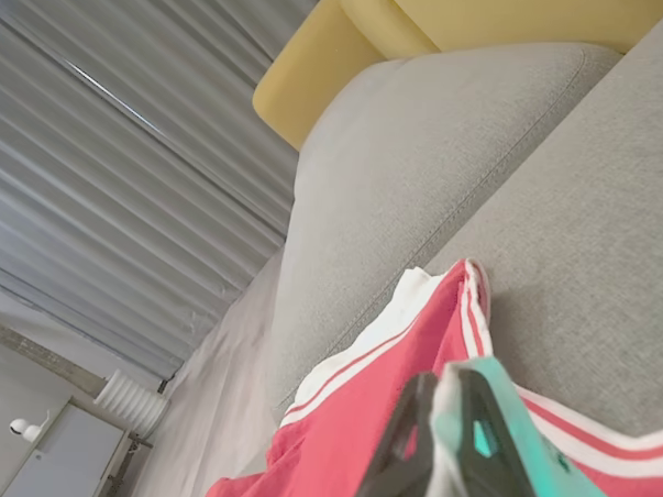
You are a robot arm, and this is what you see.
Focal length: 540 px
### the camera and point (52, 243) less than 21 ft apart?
Yes.

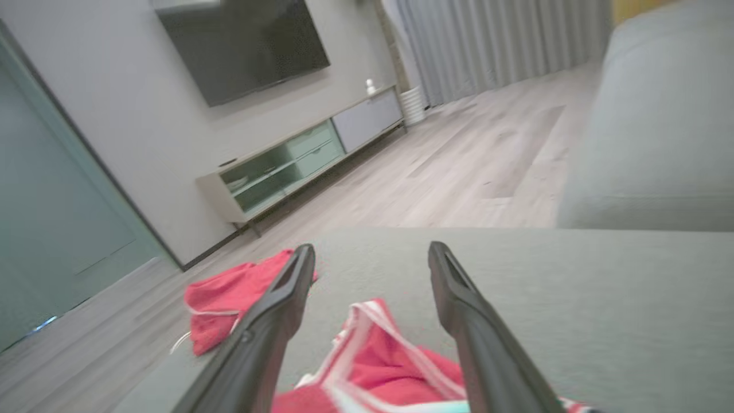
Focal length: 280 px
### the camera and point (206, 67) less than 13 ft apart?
Yes.

